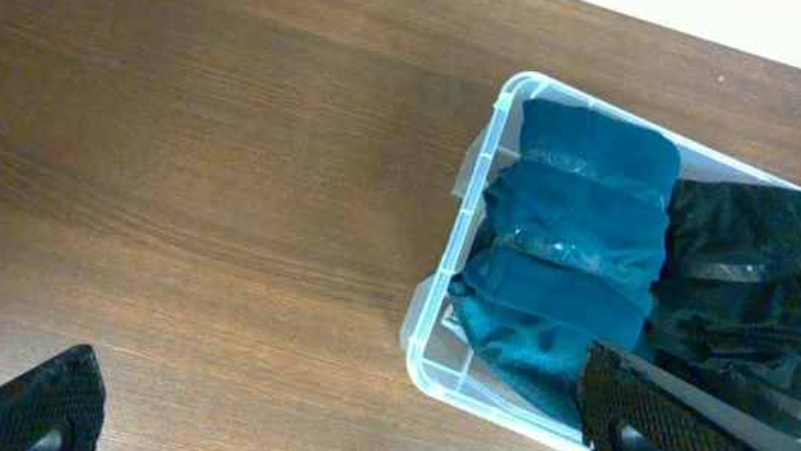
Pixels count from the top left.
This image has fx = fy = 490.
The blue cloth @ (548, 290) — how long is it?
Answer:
Approx. 243 millimetres.
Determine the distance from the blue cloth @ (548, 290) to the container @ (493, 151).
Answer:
Approx. 120 millimetres.
